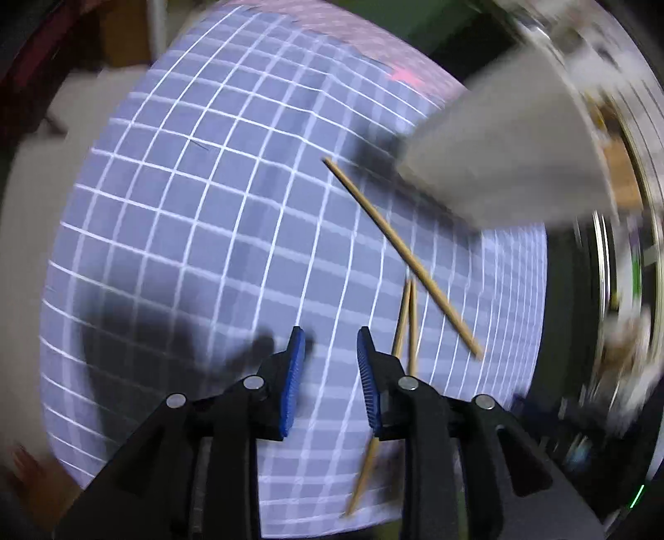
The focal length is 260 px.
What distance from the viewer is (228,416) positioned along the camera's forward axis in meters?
0.060

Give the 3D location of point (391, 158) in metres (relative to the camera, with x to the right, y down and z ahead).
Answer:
(0.049, -0.090, 0.184)

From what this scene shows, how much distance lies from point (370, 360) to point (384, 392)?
1.8 cm

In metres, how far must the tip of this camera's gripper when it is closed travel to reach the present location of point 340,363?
0.036

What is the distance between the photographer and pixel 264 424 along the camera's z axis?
0.200 ft

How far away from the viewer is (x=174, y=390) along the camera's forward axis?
0.376 ft

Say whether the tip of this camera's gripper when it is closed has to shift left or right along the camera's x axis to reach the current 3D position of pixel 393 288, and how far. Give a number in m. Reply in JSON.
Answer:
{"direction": "right", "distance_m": 0.046}

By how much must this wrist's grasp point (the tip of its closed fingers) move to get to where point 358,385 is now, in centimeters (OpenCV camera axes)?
(2.0, 4.1, 3.0)

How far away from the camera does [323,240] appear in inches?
6.18

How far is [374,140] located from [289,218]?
9.7 cm

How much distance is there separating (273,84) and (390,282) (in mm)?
170

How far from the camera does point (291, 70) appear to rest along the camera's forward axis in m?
0.154

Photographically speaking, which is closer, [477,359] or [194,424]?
[194,424]

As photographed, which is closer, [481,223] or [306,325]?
[306,325]

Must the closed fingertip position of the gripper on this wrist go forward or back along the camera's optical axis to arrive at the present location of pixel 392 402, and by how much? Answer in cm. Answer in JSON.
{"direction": "back", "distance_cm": 6.0}

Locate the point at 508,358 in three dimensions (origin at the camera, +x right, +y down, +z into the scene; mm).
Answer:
(222, 106, 247)

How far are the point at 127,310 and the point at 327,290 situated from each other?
0.397 feet

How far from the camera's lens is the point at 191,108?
0.125m

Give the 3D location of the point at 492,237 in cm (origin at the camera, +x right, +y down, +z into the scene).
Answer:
(17.7, -3.8, 23.5)

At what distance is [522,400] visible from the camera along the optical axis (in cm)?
27.6

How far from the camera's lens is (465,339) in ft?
0.682

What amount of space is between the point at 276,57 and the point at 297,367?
22.1 cm

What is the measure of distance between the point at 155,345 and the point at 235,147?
0.126m

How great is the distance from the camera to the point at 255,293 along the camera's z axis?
0.455ft

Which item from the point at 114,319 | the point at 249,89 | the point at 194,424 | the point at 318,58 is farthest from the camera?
the point at 318,58

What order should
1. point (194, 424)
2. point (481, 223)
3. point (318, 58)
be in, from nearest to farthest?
point (194, 424)
point (318, 58)
point (481, 223)

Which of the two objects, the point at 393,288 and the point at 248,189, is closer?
the point at 248,189
